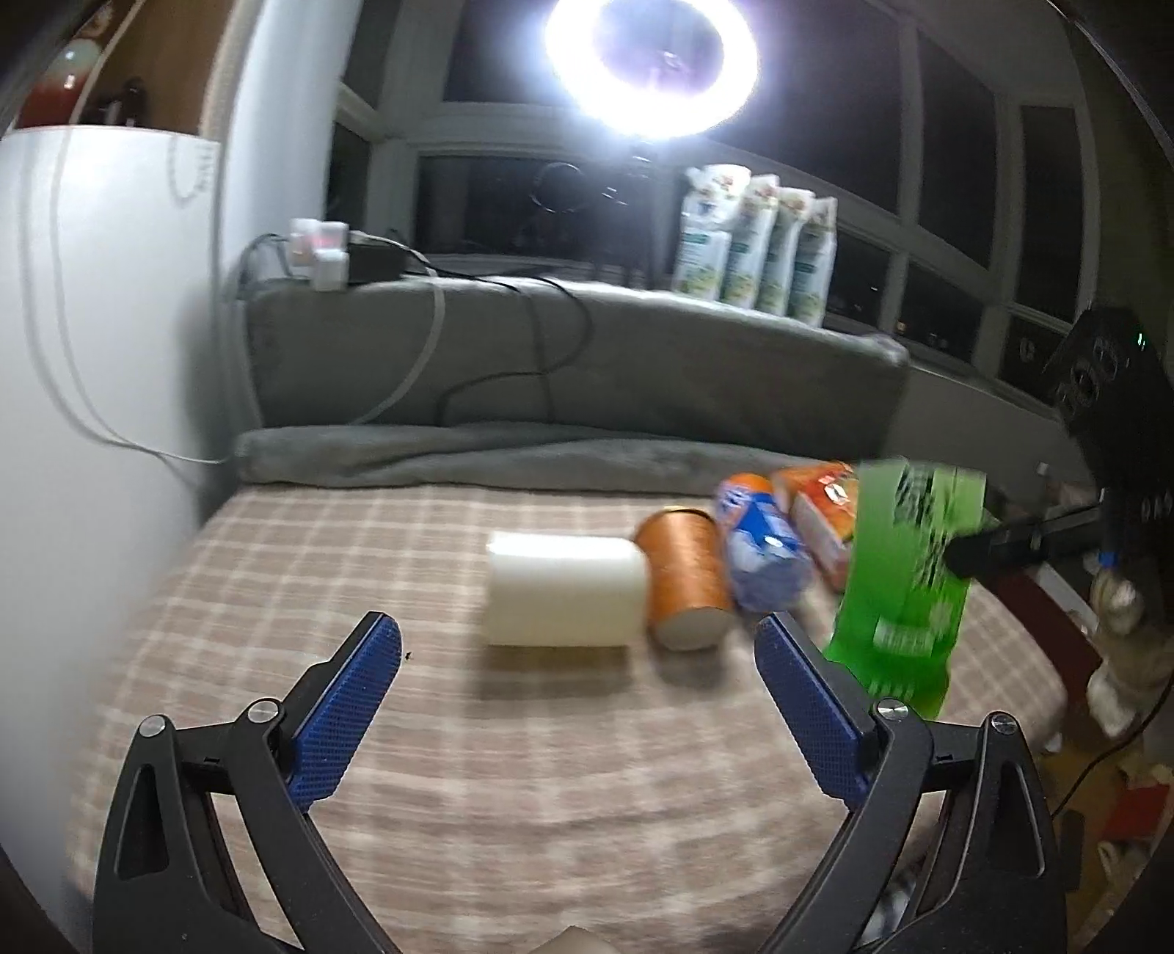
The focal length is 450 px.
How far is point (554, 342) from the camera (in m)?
0.435
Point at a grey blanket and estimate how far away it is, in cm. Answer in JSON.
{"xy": [514, 456], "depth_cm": 44.4}
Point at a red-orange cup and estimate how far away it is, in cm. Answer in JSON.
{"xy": [822, 514], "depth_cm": 36.3}
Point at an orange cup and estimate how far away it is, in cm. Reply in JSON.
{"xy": [683, 577], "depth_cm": 28.0}
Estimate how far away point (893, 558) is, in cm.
13.9
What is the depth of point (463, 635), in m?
0.282
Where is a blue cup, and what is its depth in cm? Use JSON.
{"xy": [764, 547], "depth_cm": 30.7}
